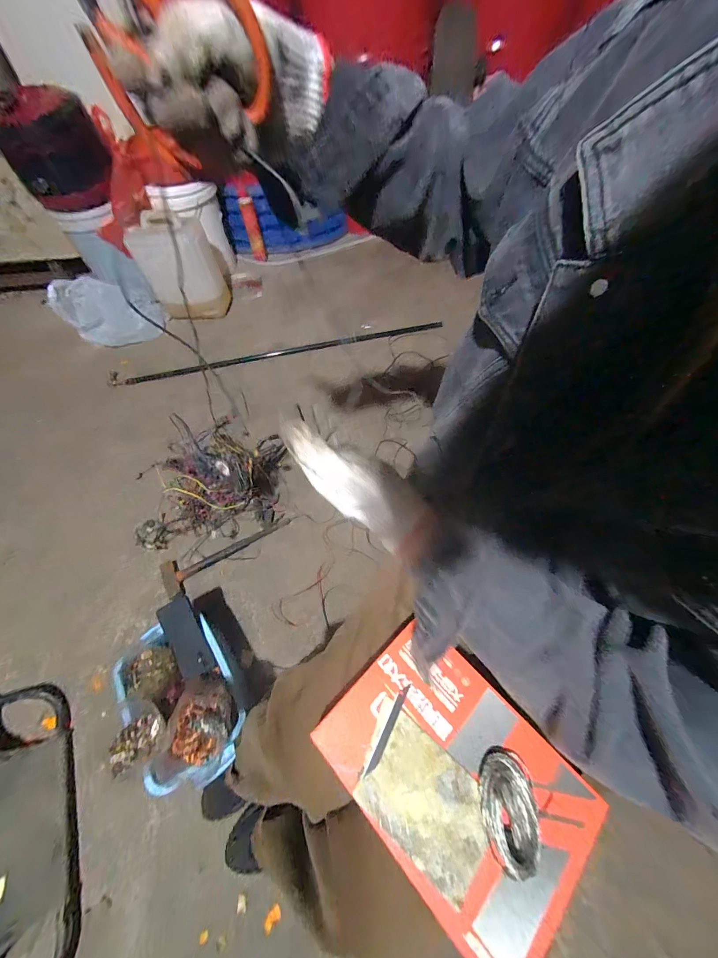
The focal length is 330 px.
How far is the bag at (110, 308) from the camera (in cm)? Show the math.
Edges: (46, 293), (161, 334)
True span ≈ 45.5 cm
Apparent span = √((161 - 46)² + (334 - 293)²) = 122 px
Distance from the camera = focal length · true span / apparent span = 330 · 45.5 / 122 = 123.1 cm
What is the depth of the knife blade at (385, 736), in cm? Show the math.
Edges: (408, 685), (366, 776)
True span ≈ 9.1 cm
Apparent span = √((408 - 366)² + (776 - 685)²) = 100 px
Distance from the camera = focal length · true span / apparent span = 330 · 9.1 / 100 = 30.0 cm
